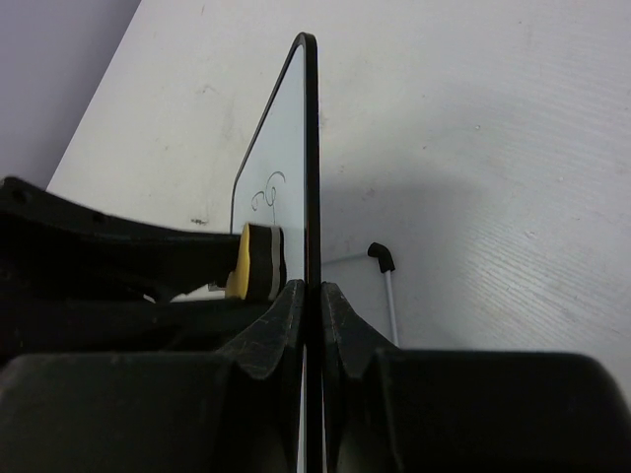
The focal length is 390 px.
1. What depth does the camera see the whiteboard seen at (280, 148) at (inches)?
8.0 in
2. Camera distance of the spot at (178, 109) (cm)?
49.1 cm
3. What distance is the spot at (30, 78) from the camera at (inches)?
24.5 in
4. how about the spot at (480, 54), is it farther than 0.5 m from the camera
Nope
